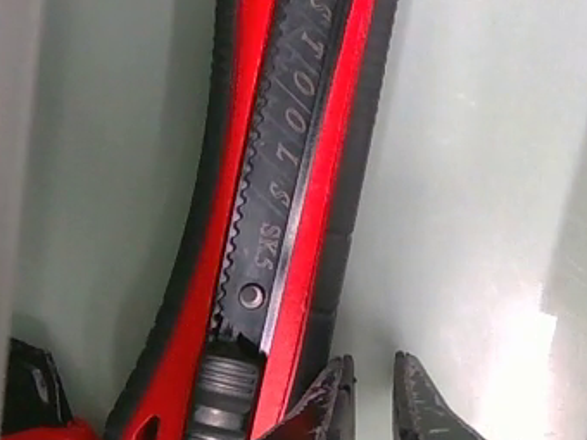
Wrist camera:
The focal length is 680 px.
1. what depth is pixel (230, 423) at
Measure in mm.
The estimated depth of pixel (230, 423) from the camera is 133 mm.
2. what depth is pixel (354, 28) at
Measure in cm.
Pixel (354, 28) appears at a camera distance of 12.8 cm.
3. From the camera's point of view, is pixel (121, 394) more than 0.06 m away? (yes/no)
Yes.
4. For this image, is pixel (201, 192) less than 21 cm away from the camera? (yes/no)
Yes.
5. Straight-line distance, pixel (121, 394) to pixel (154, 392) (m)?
The vector from pixel (121, 394) to pixel (154, 392) has a length of 0.010 m.
